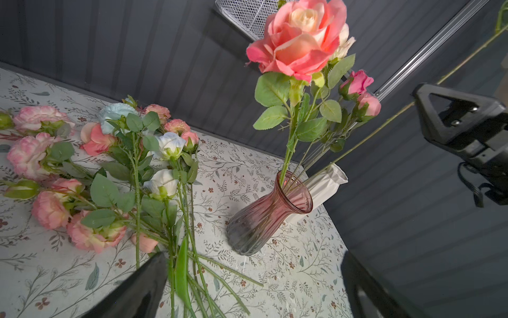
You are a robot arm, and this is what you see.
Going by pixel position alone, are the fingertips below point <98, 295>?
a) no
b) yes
a
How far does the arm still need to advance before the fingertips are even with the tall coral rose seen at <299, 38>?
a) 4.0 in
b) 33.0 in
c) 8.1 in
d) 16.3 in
a
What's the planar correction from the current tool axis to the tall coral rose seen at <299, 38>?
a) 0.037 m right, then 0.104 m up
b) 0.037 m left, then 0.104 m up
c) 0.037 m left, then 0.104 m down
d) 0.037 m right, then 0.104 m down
a
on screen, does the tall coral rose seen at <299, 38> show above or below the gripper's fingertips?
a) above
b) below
a
